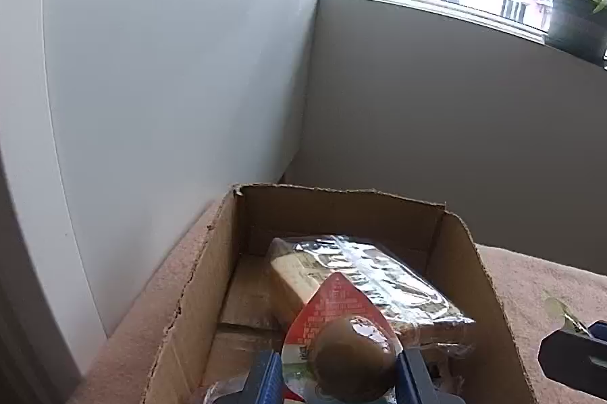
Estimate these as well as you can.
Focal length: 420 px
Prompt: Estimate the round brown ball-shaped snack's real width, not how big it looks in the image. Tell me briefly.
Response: 0.025 metres

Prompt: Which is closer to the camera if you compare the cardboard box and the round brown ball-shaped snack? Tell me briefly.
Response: That would be the round brown ball-shaped snack.

